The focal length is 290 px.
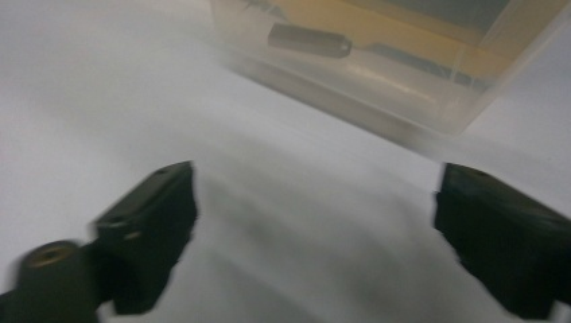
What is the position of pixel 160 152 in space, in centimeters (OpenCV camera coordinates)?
(-5.6, -0.4, 13.1)

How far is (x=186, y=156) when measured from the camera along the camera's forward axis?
131 millimetres

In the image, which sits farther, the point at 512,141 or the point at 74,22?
the point at 74,22

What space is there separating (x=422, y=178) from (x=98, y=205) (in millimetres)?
138

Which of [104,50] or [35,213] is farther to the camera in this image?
[104,50]

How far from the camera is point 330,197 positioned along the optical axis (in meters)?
0.124

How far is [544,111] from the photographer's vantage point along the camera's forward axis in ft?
0.525

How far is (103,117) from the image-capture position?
14.0 centimetres

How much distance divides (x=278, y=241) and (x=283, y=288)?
1.7 centimetres

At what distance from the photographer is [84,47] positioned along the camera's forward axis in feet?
0.542

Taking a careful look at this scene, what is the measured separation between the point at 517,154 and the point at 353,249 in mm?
100

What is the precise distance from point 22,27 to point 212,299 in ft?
0.634

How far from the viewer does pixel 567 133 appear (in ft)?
0.497

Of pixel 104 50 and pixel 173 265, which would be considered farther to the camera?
pixel 104 50

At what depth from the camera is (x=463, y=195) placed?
0.258 feet

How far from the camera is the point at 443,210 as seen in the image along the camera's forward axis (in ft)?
0.286

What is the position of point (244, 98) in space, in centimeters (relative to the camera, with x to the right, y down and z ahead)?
(-2.1, -3.2, 15.1)
